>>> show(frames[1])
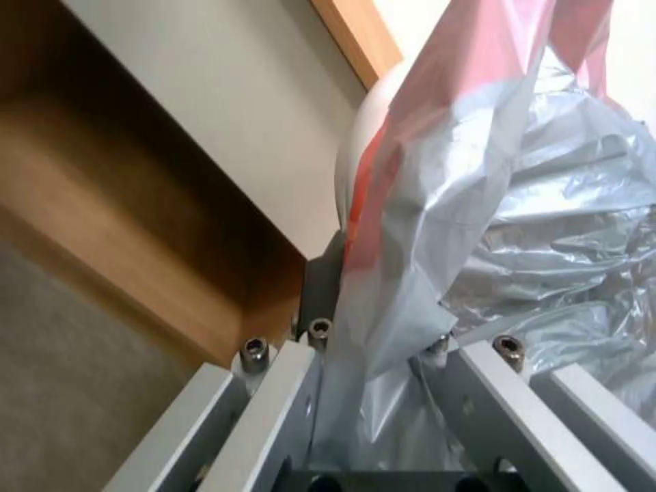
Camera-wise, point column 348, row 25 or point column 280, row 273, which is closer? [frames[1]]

Point column 348, row 25

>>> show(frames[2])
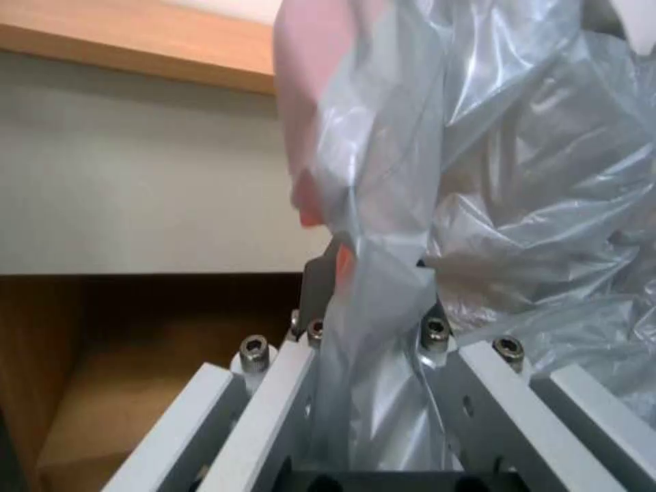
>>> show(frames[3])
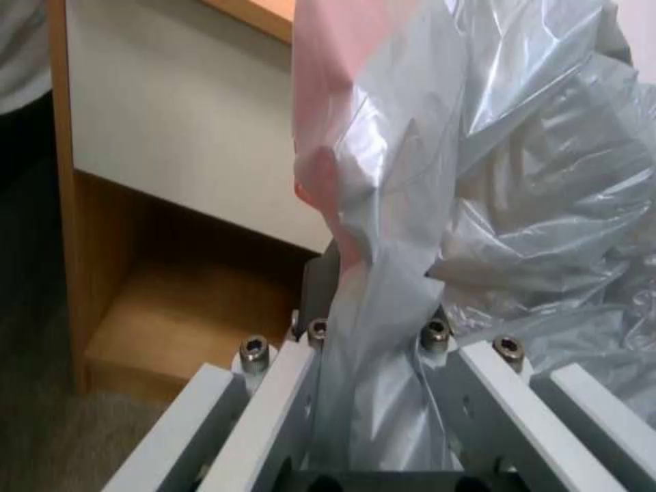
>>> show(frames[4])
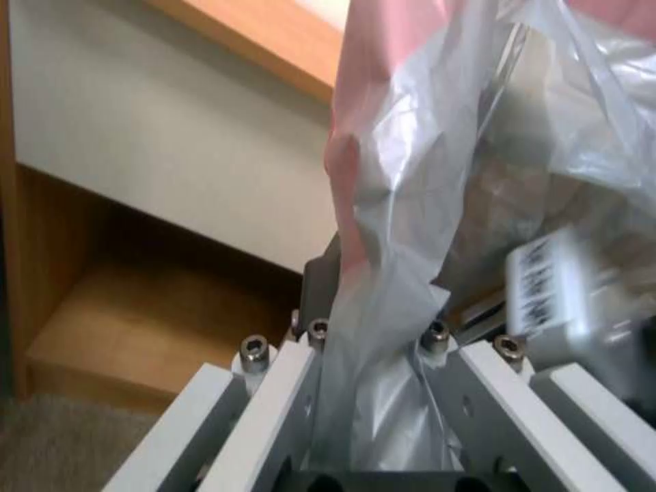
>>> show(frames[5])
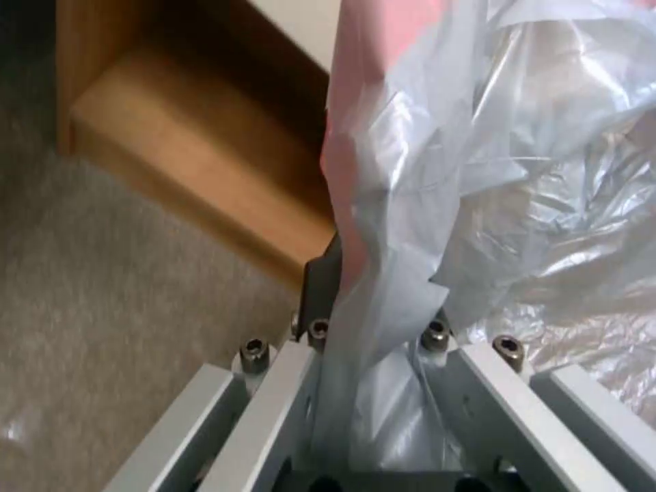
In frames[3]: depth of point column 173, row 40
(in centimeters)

25.8 cm

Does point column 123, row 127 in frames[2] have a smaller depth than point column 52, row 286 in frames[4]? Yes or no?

Yes

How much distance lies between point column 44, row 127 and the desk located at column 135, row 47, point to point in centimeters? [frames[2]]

8.8 cm

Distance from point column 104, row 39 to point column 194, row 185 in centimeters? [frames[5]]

15.7 cm

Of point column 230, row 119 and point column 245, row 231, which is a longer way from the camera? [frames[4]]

Point column 245, row 231

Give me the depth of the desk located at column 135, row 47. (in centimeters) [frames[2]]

22.9 cm

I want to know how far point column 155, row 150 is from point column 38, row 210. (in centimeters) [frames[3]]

44.4 cm

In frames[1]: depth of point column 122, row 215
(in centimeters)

45.9 cm

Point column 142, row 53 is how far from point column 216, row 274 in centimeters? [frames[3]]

36.0 cm

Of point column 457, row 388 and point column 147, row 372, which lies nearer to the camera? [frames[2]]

Point column 457, row 388

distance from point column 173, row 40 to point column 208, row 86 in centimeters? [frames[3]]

3.5 cm

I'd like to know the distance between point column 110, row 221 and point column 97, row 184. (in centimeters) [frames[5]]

4.4 cm

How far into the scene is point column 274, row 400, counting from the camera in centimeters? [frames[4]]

7.6 cm

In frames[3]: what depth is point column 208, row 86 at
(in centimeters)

27.4 cm

